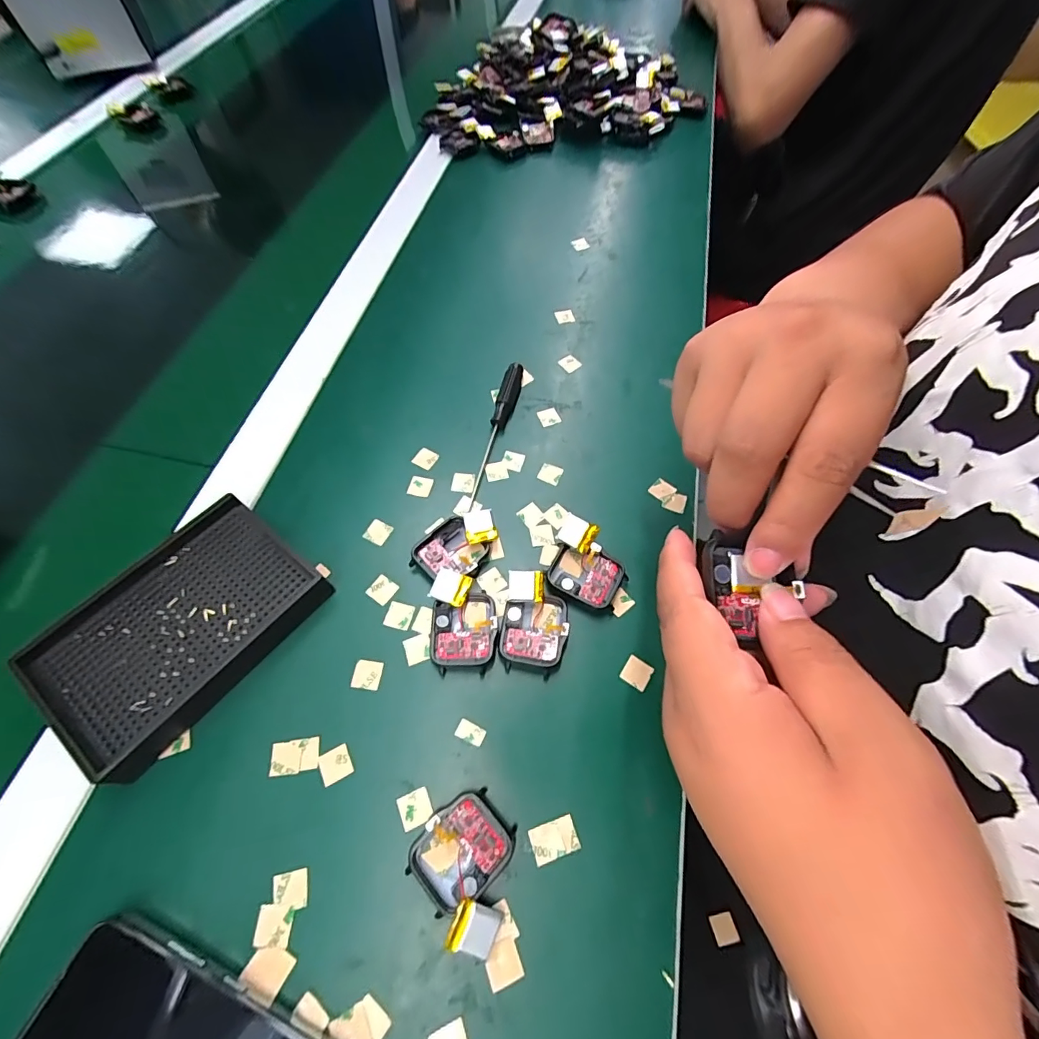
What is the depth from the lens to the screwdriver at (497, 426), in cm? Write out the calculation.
Edges: (520, 363), (468, 508)
Actual size parallel to the image plane ≈ 11.3 cm
Apparent size = sqrt((520 - 468)^2 + (508 - 363)^2) = 154 px
Focal length ≈ 460 px
Distance = focal length * actual size / apparent size = 460 * 11.3 / 154 = 33.8 cm
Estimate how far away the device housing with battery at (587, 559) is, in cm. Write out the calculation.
Edges: (596, 525), (563, 599)
Actual size parallel to the image plane ≈ 5.1 cm
Apparent size = sqrt((596 - 563)^2 + (599 - 525)^2) = 81 px
Distance = focal length * actual size / apparent size = 460 * 5.1 / 81 = 29.0 cm
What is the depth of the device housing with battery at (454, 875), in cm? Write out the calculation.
Edges: (475, 790), (448, 952)
Actual size parallel to the image plane ≈ 7.8 cm
Apparent size = sqrt((475 - 448)^2 + (952 - 790)^2) = 164 px
Distance = focal length * actual size / apparent size = 460 * 7.8 / 164 = 21.9 cm
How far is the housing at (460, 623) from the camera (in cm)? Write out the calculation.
Edges: (472, 579), (471, 668)
Actual size parallel to the image plane ≈ 5.3 cm
Apparent size = sqrt((472 - 471)^2 + (668 - 579)^2) = 89 px
Distance = focal length * actual size / apparent size = 460 * 5.3 / 89 = 27.4 cm
